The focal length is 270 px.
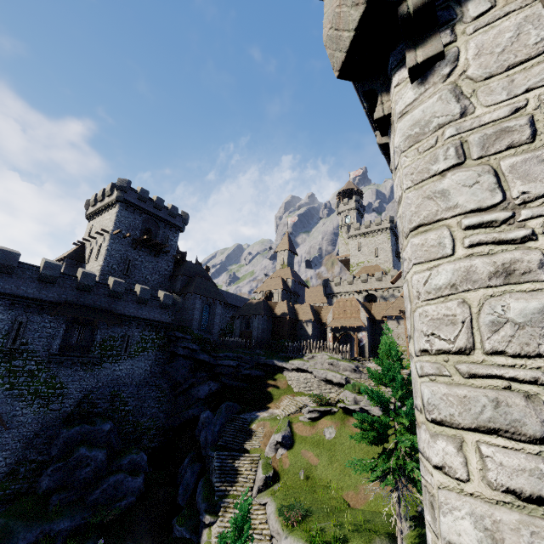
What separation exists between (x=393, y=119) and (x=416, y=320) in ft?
7.53

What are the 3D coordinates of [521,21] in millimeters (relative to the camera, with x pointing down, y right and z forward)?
(-2103, 2096, 2285)

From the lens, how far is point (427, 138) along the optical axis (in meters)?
2.54

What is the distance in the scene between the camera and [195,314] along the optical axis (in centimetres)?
3744

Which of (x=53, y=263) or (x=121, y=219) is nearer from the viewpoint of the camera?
(x=53, y=263)

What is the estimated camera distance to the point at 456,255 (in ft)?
6.86

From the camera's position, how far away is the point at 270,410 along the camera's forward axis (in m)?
31.3

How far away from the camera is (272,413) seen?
30234 mm

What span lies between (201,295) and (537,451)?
38606mm

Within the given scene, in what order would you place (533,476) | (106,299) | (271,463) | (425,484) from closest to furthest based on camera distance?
(533,476) → (425,484) → (271,463) → (106,299)

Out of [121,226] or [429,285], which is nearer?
[429,285]

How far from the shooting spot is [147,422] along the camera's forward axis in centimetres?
2964

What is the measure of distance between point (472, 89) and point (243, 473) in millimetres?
27797

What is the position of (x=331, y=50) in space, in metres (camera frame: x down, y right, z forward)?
(-2.93, 0.78, 3.59)

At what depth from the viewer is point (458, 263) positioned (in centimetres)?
206

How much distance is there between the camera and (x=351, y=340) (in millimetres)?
49219

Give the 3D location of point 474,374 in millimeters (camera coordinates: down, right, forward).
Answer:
(685, 1356, 1819)

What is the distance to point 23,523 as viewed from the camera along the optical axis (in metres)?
18.4

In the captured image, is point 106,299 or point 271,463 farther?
point 106,299

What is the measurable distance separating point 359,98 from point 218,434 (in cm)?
3113

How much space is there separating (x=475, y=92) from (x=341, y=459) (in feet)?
84.3

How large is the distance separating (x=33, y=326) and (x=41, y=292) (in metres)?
2.97

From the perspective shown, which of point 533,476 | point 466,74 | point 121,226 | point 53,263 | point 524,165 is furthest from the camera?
point 121,226
